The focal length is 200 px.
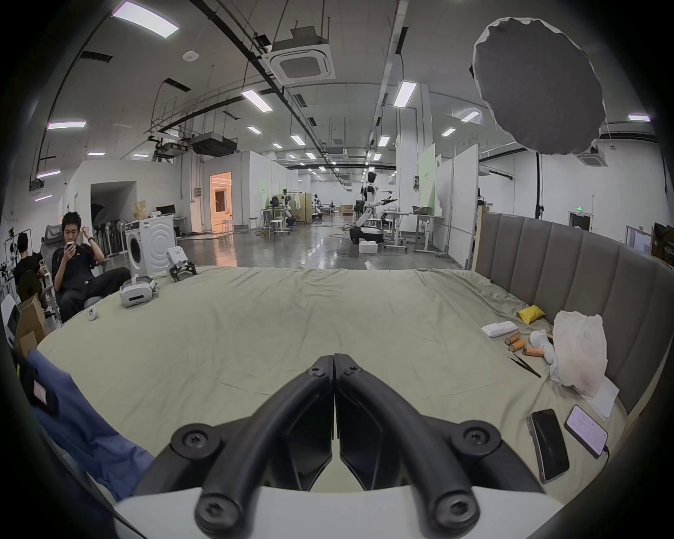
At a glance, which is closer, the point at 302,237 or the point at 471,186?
the point at 471,186

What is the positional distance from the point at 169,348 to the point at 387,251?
142.16 inches

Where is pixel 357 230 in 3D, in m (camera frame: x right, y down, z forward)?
(0.403, -0.804, 4.010)

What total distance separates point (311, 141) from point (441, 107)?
486.9 centimetres

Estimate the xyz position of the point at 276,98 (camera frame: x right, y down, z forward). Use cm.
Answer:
(-186.2, -522.0, 438.4)

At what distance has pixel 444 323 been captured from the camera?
53.4 centimetres

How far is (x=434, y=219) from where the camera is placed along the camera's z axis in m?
3.749

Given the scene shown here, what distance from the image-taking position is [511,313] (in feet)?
1.721

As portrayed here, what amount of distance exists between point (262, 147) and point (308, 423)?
844.6cm

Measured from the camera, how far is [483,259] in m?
0.882

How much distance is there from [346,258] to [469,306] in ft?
8.695

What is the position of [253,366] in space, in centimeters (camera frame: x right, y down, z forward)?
(-18.1, 20.9, 37.6)

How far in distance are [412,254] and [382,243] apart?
81.5 cm

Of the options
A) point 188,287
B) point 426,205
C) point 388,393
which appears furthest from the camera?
point 426,205

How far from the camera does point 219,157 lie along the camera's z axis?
581.2cm

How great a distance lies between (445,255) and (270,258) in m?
3.111

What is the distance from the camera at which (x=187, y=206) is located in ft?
18.571

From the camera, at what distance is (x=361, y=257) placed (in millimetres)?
3298

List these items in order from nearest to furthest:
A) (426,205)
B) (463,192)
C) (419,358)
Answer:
1. (419,358)
2. (463,192)
3. (426,205)

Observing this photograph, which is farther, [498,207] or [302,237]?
[498,207]

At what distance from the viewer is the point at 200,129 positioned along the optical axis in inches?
187.95

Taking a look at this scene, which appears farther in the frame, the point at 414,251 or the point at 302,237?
the point at 302,237

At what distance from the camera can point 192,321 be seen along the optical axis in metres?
0.510
